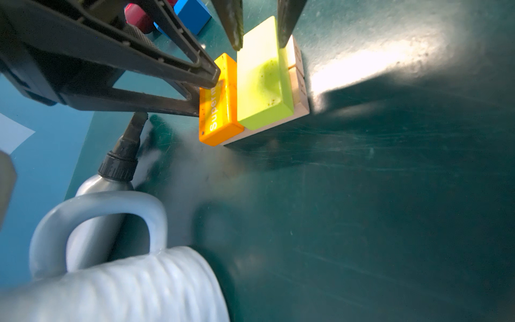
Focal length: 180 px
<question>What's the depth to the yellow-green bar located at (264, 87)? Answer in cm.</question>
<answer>Approx. 9.8 centimeters.</answer>
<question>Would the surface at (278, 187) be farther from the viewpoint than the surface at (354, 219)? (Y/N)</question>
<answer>Y.</answer>
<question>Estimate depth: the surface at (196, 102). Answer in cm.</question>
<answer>Approx. 15.0 centimeters.</answer>
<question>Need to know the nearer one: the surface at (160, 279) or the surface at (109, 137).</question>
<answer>The surface at (160, 279).</answer>
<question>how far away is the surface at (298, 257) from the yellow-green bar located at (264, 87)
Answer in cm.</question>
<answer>Approx. 8.4 centimeters.</answer>
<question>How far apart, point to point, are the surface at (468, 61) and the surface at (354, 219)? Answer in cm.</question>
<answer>Approx. 7.7 centimeters.</answer>
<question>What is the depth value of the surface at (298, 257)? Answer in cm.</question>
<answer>Approx. 9.1 centimeters.</answer>
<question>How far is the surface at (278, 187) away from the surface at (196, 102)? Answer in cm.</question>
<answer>Approx. 9.6 centimeters.</answer>
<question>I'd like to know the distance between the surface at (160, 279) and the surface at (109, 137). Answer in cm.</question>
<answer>Approx. 32.9 centimeters.</answer>
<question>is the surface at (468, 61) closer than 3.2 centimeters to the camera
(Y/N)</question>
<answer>N.</answer>
